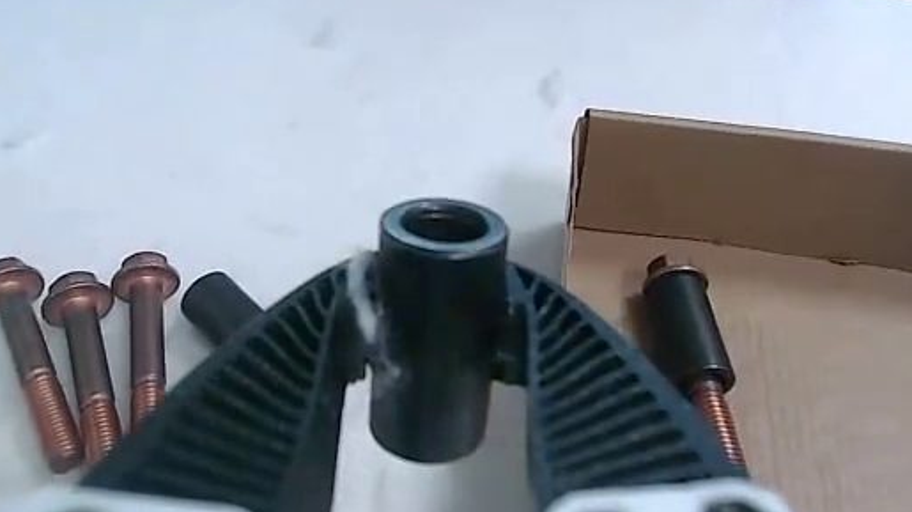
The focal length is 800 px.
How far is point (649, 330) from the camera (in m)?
0.30
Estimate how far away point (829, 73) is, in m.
0.47
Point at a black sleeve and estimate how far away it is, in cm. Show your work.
Location: (443, 372)
Opposite edges: (430, 199), (430, 463)
Apparent size = 463 − 199 = 264 px
True size ≈ 4.2 cm
Depth = focal length × true size / apparent size = 800 × 4.2 / 264 = 12.7 cm
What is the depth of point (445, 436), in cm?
12.6
